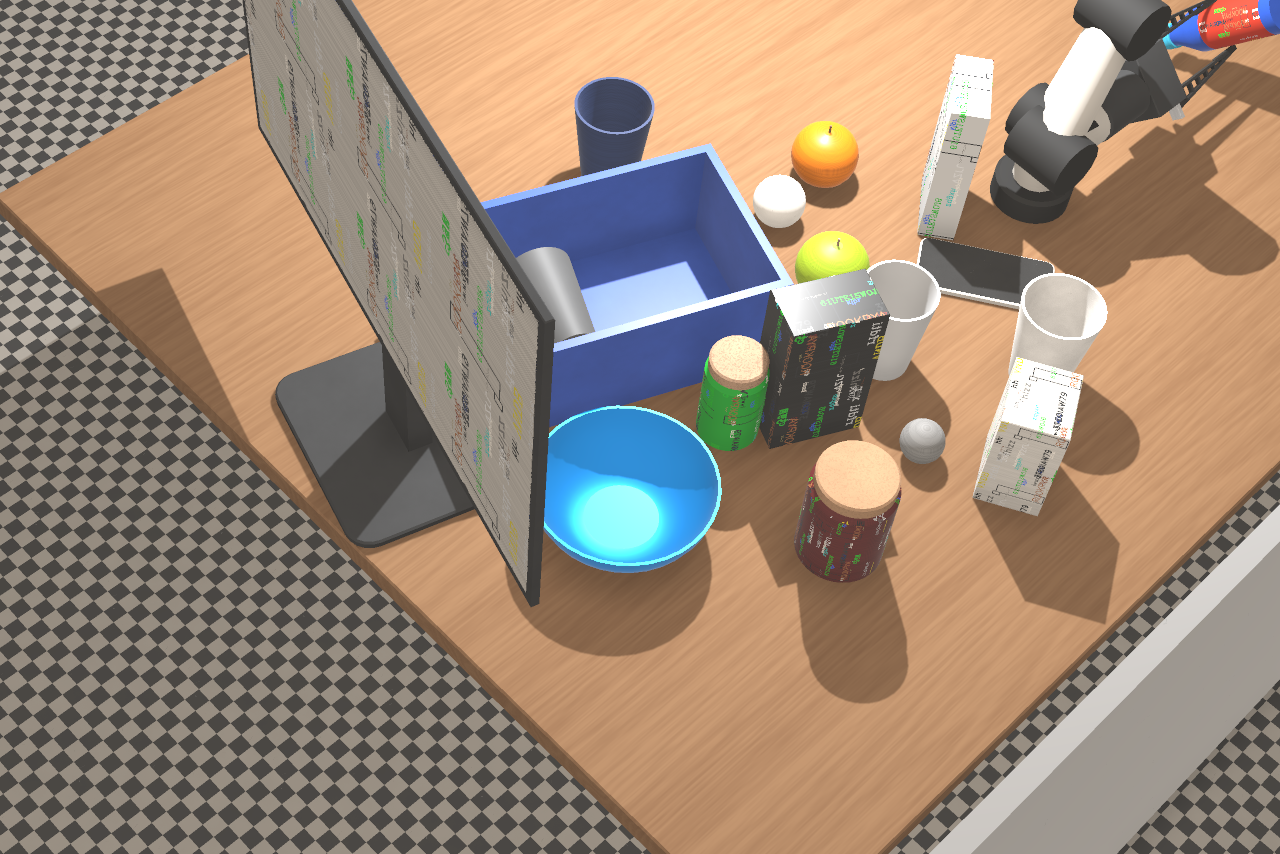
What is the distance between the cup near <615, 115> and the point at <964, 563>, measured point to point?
approximately 0.62 metres
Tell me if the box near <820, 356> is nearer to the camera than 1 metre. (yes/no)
no
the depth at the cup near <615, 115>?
approximately 2.06 metres
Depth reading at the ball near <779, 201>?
approximately 2.02 metres
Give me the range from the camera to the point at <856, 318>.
approximately 1.77 metres
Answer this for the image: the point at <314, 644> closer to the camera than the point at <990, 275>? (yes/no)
no
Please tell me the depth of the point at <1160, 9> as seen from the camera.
approximately 1.92 metres
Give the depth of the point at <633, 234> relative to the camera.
approximately 2.02 metres
